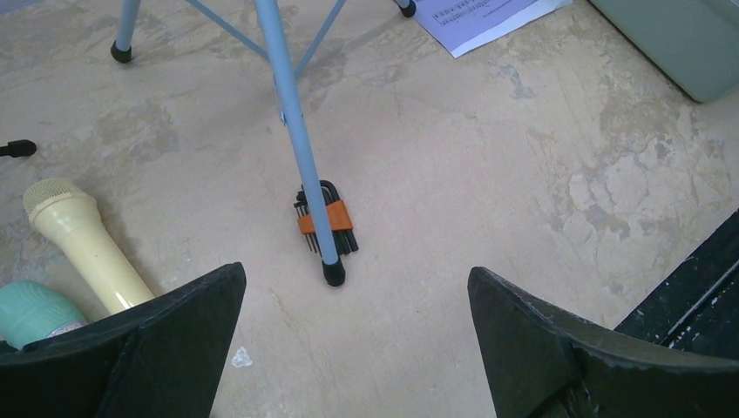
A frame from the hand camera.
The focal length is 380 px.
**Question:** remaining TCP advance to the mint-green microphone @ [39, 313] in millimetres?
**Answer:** 53 mm.

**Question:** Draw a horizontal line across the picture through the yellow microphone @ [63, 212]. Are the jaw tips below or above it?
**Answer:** Below.

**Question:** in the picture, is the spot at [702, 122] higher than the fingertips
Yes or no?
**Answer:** Yes.

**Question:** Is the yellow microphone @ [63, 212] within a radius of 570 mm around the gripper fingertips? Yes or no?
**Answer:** Yes.

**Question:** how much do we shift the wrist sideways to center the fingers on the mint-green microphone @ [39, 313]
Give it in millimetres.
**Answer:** Left by 254 mm.

